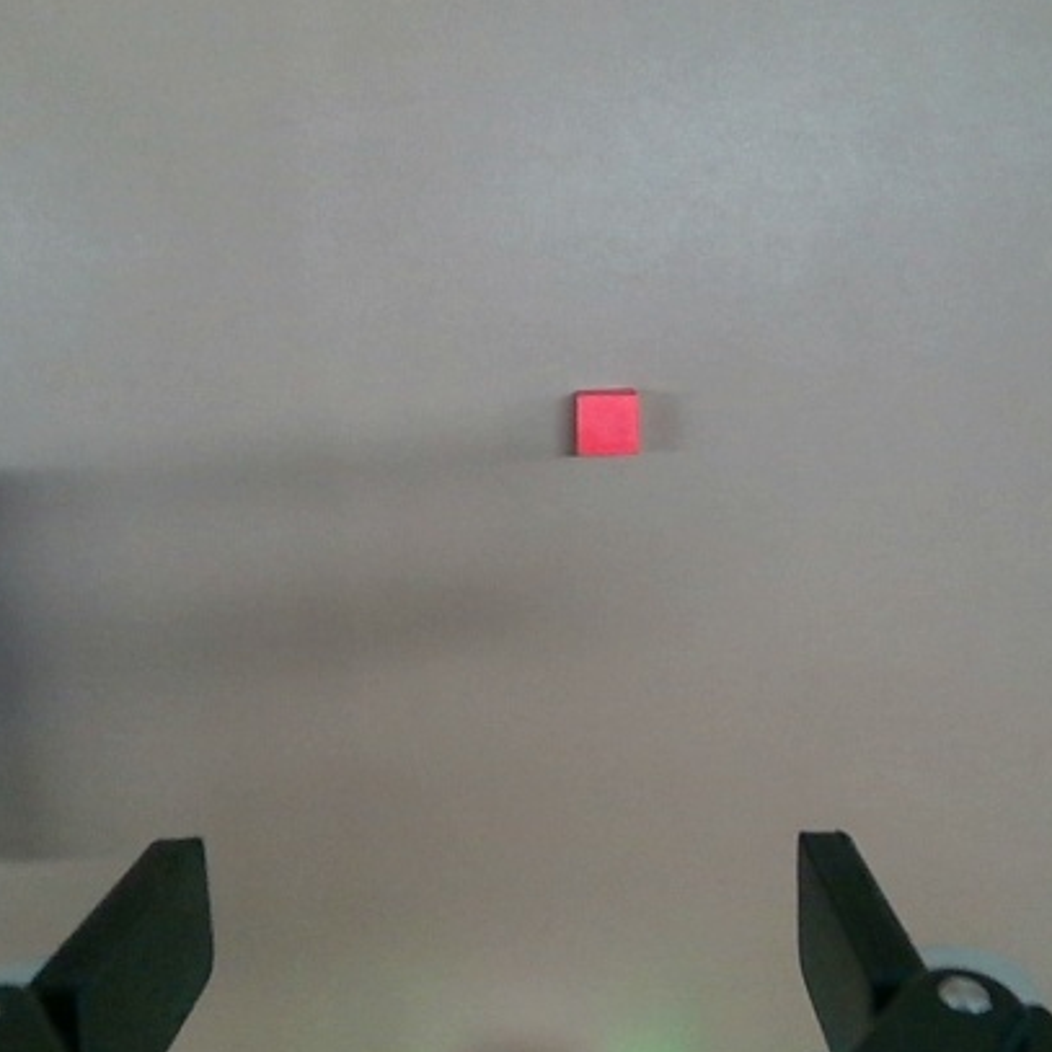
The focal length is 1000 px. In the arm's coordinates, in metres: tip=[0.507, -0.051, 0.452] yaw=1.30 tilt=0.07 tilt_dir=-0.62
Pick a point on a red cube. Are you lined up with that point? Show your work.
Red cube: pixel (608, 414)
Where the gripper would land: (565, 449)
Gap right in the picture ≈ 0.025 m
Gap up in the picture ≈ 0.025 m
Picture right, in the arm's axes = (cos(yaw), sin(yaw)) = (cos(1.30), sin(1.30)) = (0.267, 0.964)
Picture up, in the arm's axes = (-sin(yaw), cos(yaw)) = (-0.964, 0.267)
Move = gap right × picture right + gap up × picture up = 0.025 × (0.267, 0.964) + 0.025 × (-0.964, 0.267) = (-0.017, 0.031) m
Target = tip + move = (0.507, -0.051) + (-0.017, 0.031) = (0.490, -0.020) m
Length of the move = √((-0.017)² + 0.031²) = 0.035 m
Lined up (within 0.02 m)? 0.035 ≥ 0.02, so no
